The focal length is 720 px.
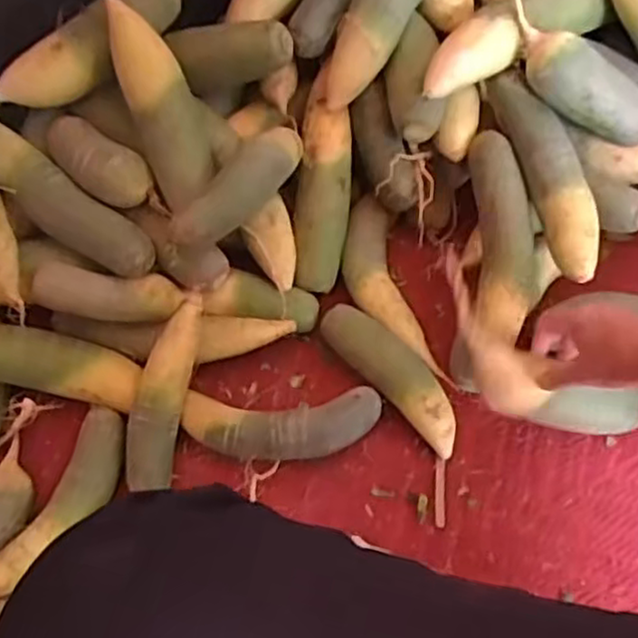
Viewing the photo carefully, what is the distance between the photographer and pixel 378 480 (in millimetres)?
694

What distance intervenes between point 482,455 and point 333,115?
37.9cm

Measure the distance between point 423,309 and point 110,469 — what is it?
0.360m

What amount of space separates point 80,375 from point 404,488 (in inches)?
13.04

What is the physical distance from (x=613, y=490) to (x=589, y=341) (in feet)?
0.716

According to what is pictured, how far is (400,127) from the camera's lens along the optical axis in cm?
73.4

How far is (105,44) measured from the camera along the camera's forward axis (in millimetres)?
718

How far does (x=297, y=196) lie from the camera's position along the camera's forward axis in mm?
760

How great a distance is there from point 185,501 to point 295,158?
0.524 m

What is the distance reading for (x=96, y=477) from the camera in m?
0.661

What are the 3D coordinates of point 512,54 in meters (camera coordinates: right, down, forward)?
(0.186, -0.253, 0.702)

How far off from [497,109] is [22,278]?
0.502 metres

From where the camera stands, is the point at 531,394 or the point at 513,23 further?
the point at 513,23

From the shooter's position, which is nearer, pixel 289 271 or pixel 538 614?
pixel 538 614

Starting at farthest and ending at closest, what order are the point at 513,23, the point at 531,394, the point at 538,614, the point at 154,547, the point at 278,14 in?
1. the point at 278,14
2. the point at 513,23
3. the point at 531,394
4. the point at 538,614
5. the point at 154,547

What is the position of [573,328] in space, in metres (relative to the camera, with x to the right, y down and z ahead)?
(0.200, 0.007, 0.570)

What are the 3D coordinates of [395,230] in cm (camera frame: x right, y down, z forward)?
(8.8, -10.3, 84.4)

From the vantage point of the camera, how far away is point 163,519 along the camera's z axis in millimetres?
251

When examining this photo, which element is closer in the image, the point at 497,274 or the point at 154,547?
the point at 154,547

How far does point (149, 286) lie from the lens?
2.310 ft

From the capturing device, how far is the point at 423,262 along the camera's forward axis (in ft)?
2.644

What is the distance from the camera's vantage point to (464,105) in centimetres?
73.9

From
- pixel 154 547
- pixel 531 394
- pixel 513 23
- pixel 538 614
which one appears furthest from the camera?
pixel 513 23
